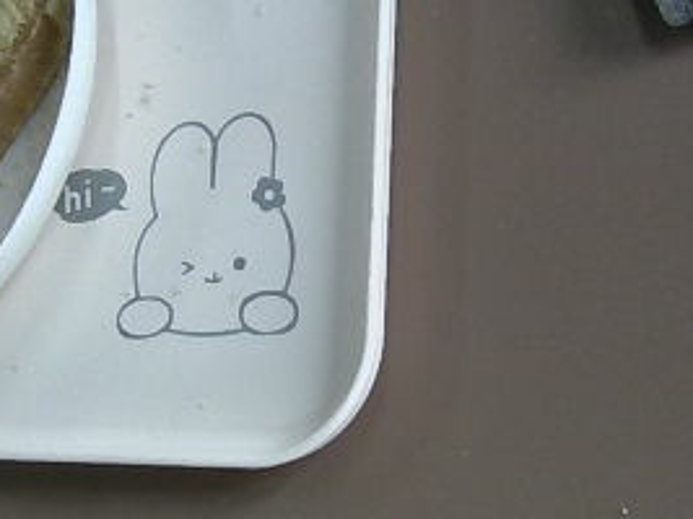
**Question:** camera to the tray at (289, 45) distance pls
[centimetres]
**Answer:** 34.2

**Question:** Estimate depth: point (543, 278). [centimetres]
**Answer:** 29.5

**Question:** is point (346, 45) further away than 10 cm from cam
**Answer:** Yes

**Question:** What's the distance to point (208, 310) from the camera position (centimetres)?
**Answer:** 33.8

